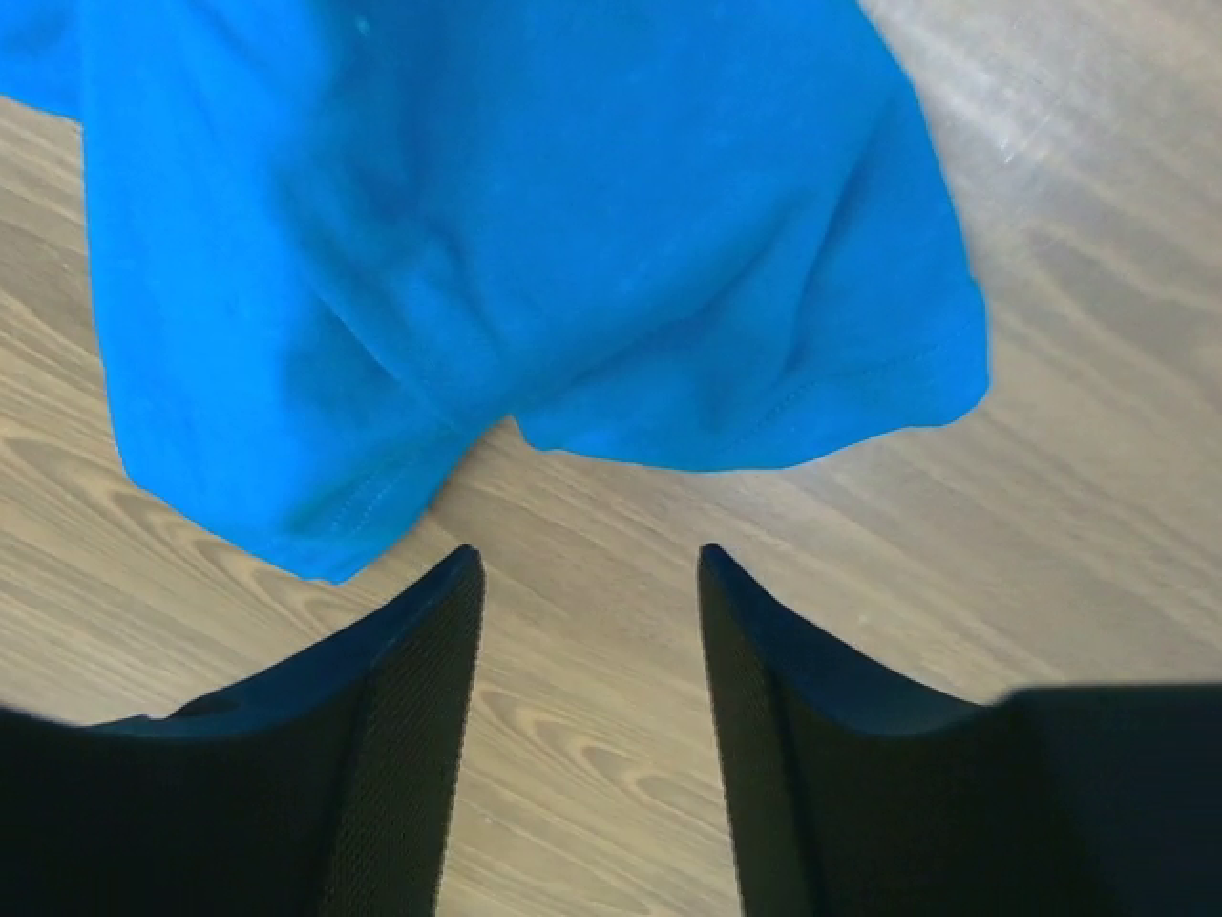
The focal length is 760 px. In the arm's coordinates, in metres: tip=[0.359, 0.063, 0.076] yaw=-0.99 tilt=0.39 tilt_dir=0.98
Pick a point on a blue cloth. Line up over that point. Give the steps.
Blue cloth: at (652, 230)
Going straight down, the gripper lands at: (622, 449)
Offset right in the image ≈ 0.010 m
Offset up in the image ≈ 0.058 m
Image right, in the arm's axes = (cos(yaw), sin(yaw)) = (cos(-0.99), sin(-0.99)) = (0.549, -0.836)
Image up, in the arm's axes = (-sin(yaw), cos(yaw)) = (0.836, 0.549)
Move = offset right * image right + offset up * image up = 0.010 * (0.549, -0.836) + 0.058 * (0.836, 0.549) = (0.054, 0.023) m
Goal = tip + move = (0.359, 0.063) + (0.054, 0.023) = (0.413, 0.086) m
Length of the move = sqrt(0.054^2 + 0.023^2) = 0.059 m
Already lined up (within 0.02 m)? 0.059 >= 0.02, so no
